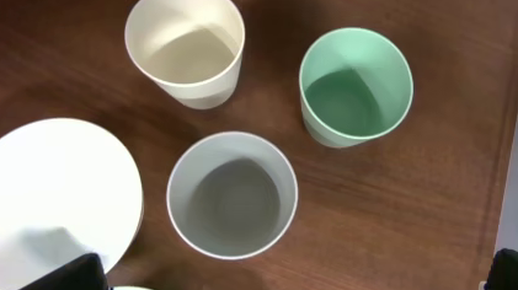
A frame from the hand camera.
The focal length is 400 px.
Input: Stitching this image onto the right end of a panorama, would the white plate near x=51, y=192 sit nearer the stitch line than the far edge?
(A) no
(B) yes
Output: (B) yes
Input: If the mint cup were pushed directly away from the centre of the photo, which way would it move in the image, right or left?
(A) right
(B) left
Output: (A) right
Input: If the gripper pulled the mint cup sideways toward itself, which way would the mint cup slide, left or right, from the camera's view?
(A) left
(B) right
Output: (A) left
